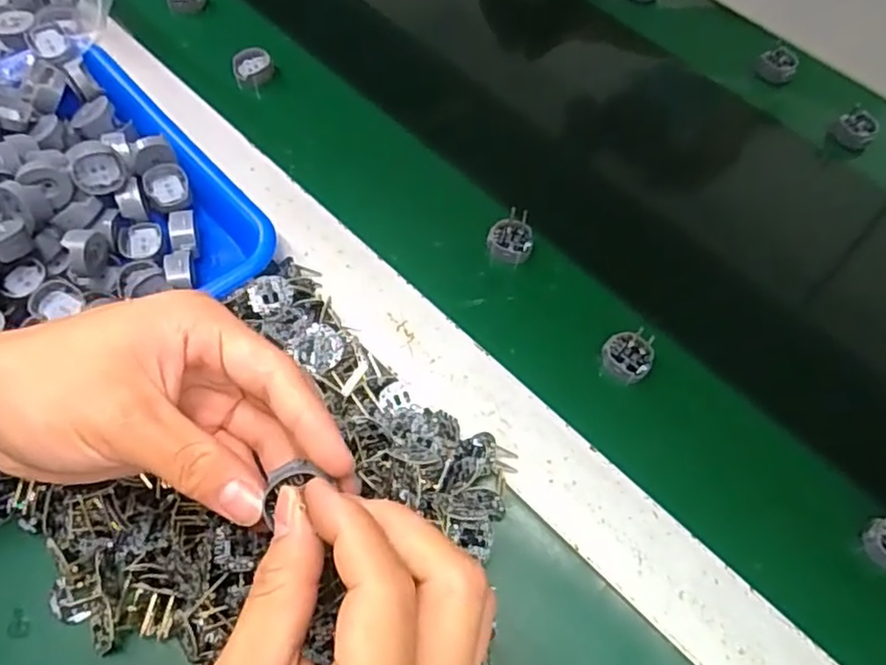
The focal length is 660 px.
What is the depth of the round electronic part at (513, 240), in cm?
43.6
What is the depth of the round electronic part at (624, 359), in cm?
39.9
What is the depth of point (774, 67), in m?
0.520
